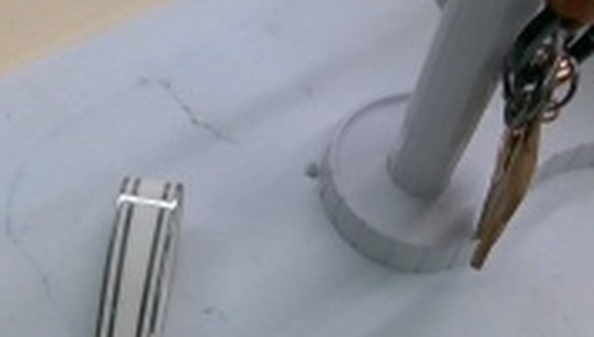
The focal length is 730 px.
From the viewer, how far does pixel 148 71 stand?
258mm

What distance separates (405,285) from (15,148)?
0.134m

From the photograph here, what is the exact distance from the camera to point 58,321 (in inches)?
8.18

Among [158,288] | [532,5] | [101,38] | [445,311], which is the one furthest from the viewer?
[101,38]

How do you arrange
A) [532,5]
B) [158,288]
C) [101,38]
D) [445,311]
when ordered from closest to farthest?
[532,5]
[158,288]
[445,311]
[101,38]

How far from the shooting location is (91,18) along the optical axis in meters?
0.293

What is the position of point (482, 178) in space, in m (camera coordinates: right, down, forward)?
(0.057, 0.003, 0.233)

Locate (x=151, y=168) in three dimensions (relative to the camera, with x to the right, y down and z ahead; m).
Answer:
(-0.048, 0.000, 0.237)

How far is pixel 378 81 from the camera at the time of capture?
10.50 inches

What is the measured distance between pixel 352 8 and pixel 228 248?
0.372ft

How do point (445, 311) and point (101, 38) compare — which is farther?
point (101, 38)

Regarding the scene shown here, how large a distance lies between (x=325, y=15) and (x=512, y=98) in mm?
127

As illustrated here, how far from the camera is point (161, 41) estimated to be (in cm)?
26.6

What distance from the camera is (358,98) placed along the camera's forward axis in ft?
0.858

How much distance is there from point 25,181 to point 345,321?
111 mm

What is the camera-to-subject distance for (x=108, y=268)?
0.655 ft

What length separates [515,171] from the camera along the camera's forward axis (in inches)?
7.13

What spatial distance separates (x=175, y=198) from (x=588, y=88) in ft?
0.484

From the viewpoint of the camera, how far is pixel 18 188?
0.229 meters

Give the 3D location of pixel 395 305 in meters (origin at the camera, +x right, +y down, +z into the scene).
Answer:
(0.029, 0.041, 0.222)

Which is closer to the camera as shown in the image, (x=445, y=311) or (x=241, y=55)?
(x=445, y=311)

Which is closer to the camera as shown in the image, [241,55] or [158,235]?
[158,235]

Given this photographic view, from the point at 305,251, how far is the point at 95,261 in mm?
65
